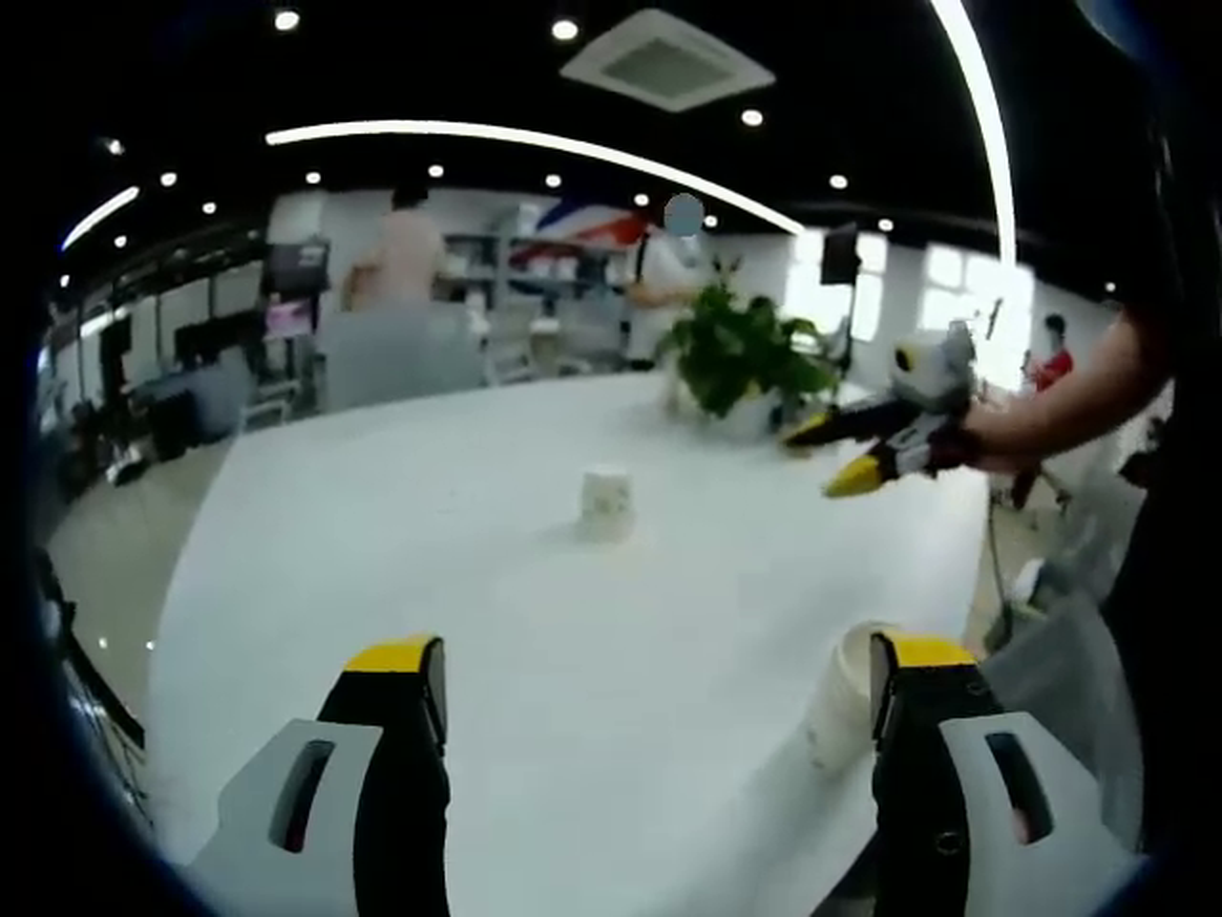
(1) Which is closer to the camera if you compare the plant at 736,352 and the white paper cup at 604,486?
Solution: the white paper cup
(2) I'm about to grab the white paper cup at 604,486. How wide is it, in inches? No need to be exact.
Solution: 2 inches
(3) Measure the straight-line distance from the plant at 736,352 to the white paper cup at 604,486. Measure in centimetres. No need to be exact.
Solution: 41 centimetres
